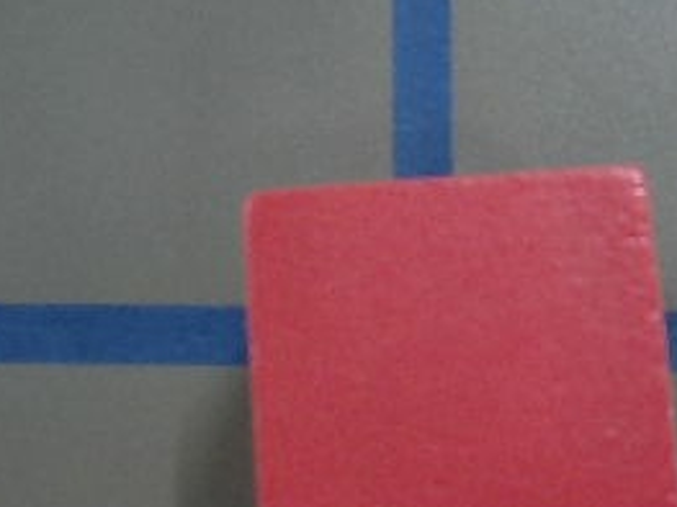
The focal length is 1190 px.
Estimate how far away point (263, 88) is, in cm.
20.4
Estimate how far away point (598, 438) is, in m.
0.145
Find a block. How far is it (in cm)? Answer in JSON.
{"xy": [464, 389], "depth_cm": 14.7}
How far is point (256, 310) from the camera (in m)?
0.150
